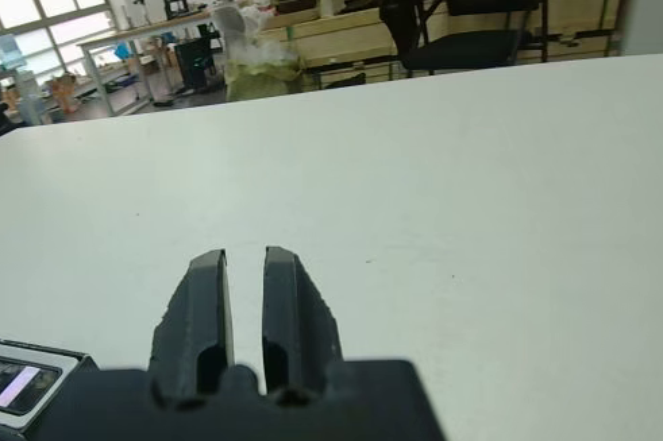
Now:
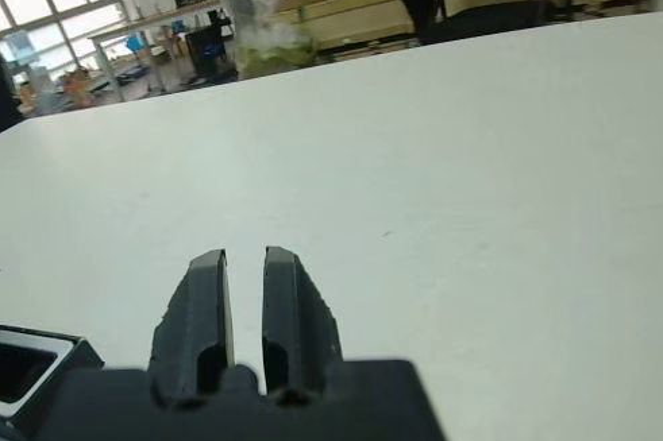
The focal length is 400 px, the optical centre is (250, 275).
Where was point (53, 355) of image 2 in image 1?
[58, 370]
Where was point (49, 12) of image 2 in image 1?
[38, 17]
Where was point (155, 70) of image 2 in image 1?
[144, 79]
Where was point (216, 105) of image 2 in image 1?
[208, 125]
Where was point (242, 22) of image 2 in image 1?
[232, 38]
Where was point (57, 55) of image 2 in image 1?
[44, 60]
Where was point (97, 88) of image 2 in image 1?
[85, 94]
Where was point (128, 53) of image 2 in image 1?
[117, 61]
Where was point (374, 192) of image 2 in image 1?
[359, 219]
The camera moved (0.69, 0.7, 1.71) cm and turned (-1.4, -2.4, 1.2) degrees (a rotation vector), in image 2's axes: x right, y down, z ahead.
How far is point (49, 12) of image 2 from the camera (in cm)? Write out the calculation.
Match in image 1: (38, 17)
Lens distortion: small
Without the rotation = (38, 17) rotated by (1.4, 2.4, -1.2) degrees = (50, 13)
Parallax in x = 50 − 49 = 1 px, too small to triangulate
Depth by eye ≈ 409.1 cm
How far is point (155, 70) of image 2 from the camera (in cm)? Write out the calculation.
Match in image 1: (144, 79)
Lens distortion: small
Without the rotation = (144, 79) rotated by (1.4, 2.4, -1.2) degrees = (156, 71)
Parallax in x = 156 − 155 = 1 px, too small to triangulate
Depth by eye ≈ 384.8 cm
